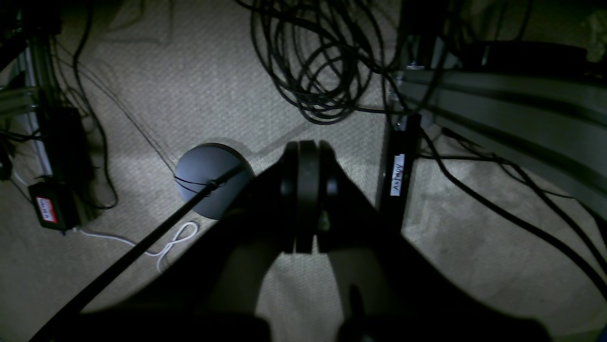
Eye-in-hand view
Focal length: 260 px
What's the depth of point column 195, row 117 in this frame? ~69.1 cm
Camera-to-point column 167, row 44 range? ~62.7 cm
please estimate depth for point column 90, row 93 ~69.6 cm
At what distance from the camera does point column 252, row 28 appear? ~59.3 cm
